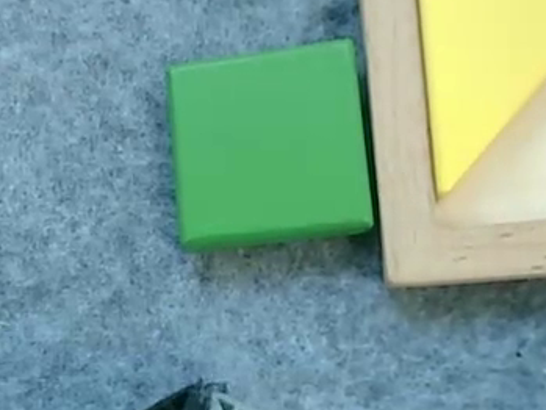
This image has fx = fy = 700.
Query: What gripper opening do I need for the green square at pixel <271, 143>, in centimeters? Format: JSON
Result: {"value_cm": 3.4}
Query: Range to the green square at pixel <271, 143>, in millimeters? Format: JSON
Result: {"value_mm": 123}
